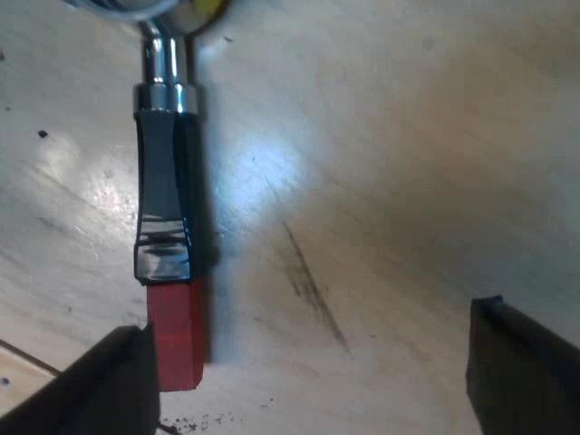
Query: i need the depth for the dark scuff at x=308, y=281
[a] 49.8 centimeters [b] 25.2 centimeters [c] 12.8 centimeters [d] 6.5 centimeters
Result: [b] 25.2 centimeters
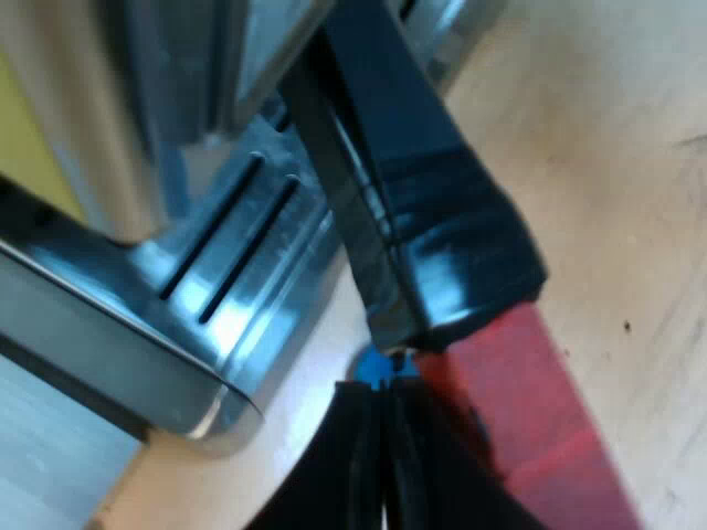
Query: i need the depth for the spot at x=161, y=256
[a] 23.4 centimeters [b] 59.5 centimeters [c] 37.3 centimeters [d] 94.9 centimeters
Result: [a] 23.4 centimeters
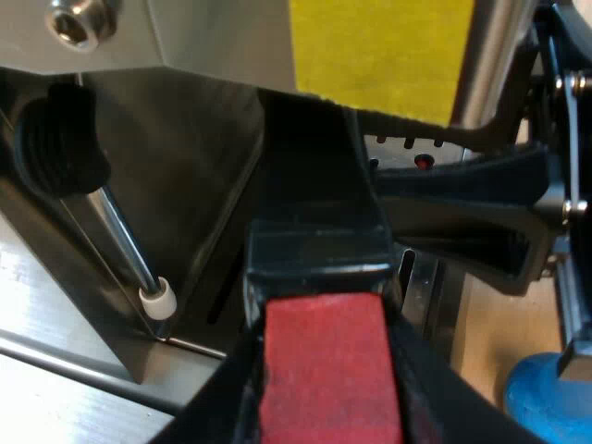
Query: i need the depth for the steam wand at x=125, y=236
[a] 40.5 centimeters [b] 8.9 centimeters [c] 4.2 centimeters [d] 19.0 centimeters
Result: [d] 19.0 centimeters
